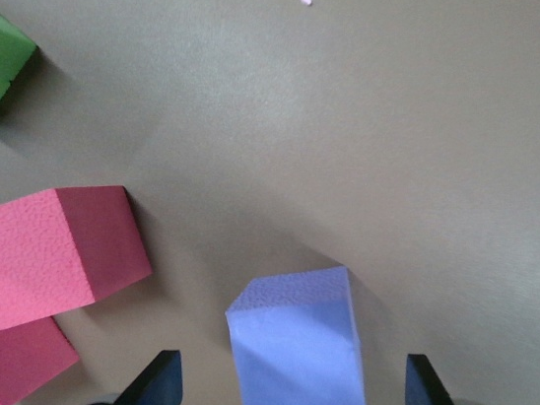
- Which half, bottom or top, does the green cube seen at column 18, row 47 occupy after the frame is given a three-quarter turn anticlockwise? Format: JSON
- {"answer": "top"}
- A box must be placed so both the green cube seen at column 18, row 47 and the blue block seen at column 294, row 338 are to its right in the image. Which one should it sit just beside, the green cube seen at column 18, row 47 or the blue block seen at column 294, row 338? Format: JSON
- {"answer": "the green cube"}
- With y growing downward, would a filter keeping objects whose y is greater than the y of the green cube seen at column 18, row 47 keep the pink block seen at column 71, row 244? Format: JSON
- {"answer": "yes"}
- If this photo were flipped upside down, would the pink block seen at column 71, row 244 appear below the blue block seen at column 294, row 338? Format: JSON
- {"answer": "yes"}
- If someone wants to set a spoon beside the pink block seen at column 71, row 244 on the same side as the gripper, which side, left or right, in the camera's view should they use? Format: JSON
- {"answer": "right"}
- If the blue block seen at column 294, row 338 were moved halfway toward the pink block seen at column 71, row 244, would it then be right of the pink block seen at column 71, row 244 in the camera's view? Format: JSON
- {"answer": "yes"}
